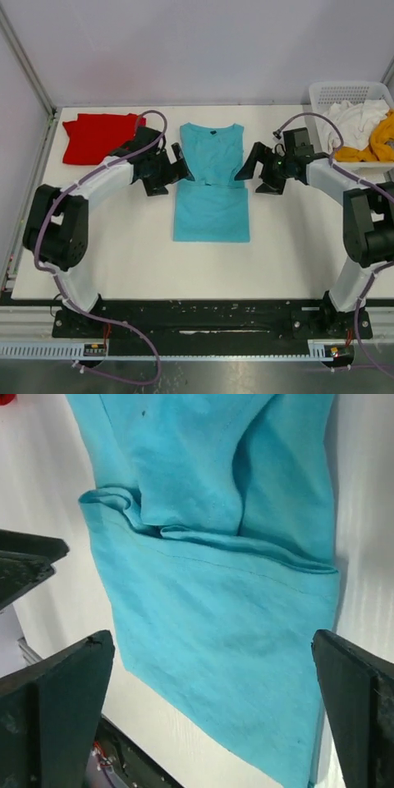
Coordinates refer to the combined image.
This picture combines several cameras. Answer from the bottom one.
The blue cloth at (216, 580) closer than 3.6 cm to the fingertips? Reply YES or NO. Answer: NO
